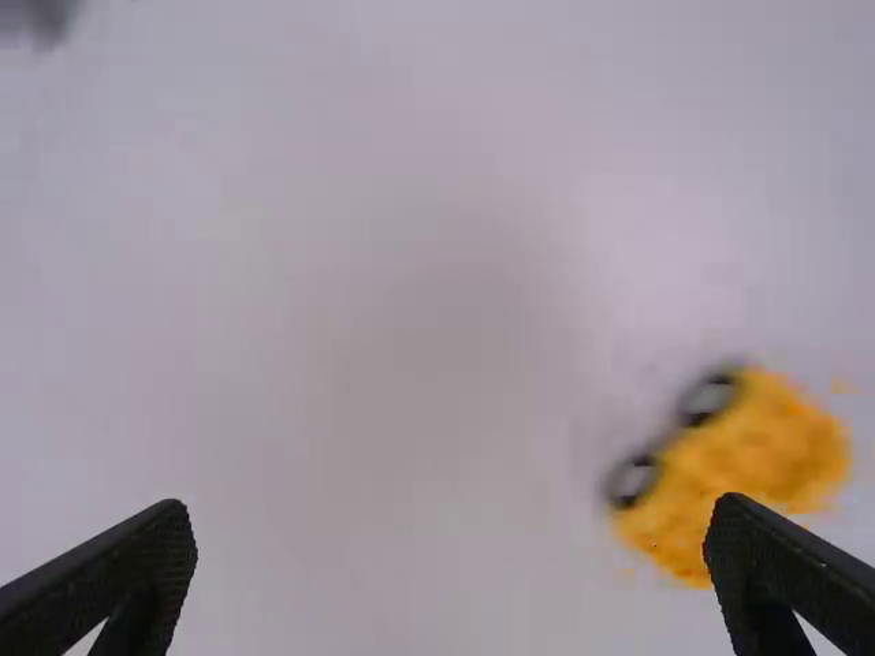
How far must I translate sideways so my jaws align with the yellow car at (747, 472)?
1. left by 12.4 centimetres 2. right by 12.4 centimetres
2
What advance is still needed to bring the fingertips level with the yellow car at (747, 472)?
1. 10.3 centimetres 2. 20.5 centimetres
1
